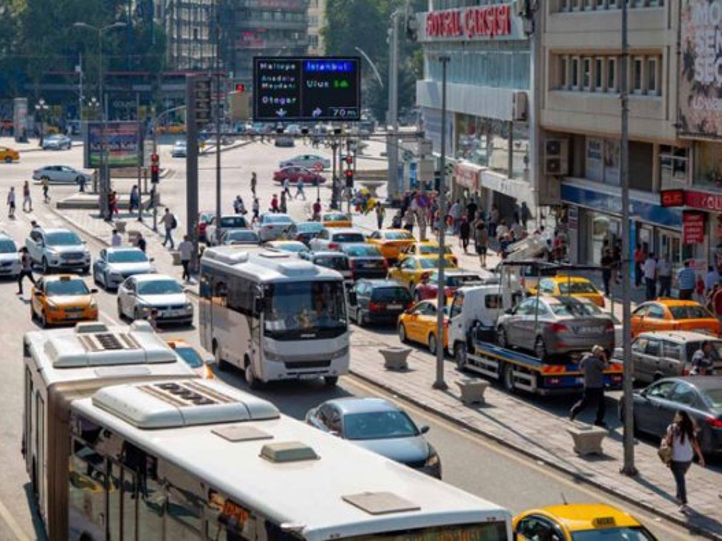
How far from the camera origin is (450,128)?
79.0 meters

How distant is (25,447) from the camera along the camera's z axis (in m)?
25.2

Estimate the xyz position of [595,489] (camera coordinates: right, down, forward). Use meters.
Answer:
(3.68, 3.44, 26.58)

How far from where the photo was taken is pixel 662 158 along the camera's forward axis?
53173 millimetres

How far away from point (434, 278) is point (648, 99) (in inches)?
352

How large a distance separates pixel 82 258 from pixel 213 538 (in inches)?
1748

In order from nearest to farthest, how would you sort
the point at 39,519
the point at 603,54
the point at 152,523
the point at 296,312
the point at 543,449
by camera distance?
the point at 152,523, the point at 39,519, the point at 543,449, the point at 296,312, the point at 603,54

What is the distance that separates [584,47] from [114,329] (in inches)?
1384

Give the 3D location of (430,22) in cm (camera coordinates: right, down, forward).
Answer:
(321, -1138, 7763)

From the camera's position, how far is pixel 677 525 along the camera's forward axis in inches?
957

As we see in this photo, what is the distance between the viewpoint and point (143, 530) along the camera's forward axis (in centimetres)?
1696

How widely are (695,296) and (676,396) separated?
764 inches

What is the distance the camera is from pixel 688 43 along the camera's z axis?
48.5 metres

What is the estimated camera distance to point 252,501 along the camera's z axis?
14080mm

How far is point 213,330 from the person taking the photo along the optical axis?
38.7 metres

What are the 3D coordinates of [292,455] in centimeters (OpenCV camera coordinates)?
(-62, 166, 1520)

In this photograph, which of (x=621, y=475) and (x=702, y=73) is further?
(x=702, y=73)

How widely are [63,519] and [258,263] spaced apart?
1580cm

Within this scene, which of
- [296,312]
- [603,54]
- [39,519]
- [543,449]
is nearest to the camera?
[39,519]

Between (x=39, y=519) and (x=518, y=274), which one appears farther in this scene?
(x=518, y=274)

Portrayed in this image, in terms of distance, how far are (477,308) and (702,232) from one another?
12.6 meters

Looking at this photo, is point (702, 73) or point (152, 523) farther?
point (702, 73)

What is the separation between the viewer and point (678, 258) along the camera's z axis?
52.7 meters
